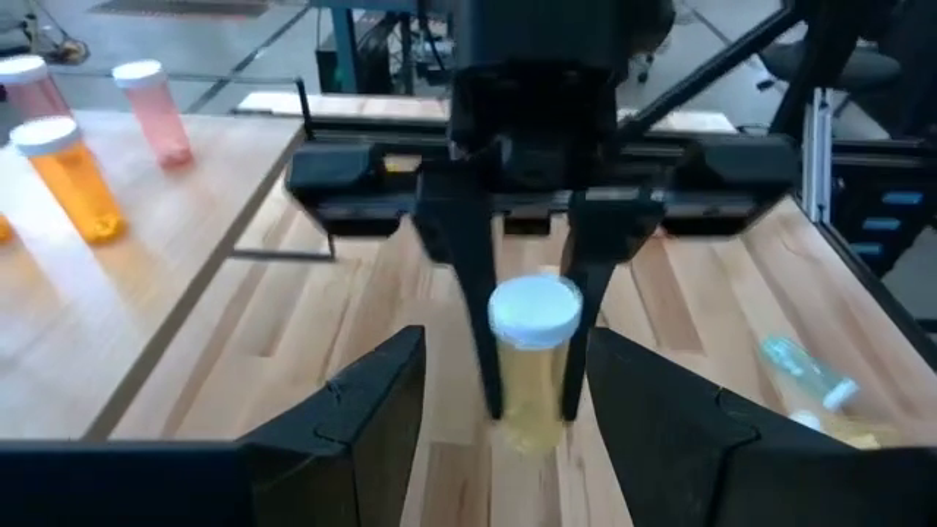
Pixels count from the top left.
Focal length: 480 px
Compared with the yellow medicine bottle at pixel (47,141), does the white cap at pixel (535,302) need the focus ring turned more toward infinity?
no

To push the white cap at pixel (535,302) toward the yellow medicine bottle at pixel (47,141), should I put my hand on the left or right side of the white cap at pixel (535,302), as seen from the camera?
right

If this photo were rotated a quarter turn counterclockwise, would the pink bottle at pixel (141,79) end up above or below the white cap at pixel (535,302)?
below

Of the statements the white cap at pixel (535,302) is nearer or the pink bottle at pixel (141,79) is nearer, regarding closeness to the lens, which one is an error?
the pink bottle is nearer

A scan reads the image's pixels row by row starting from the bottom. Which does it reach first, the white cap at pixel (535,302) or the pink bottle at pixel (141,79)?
the white cap

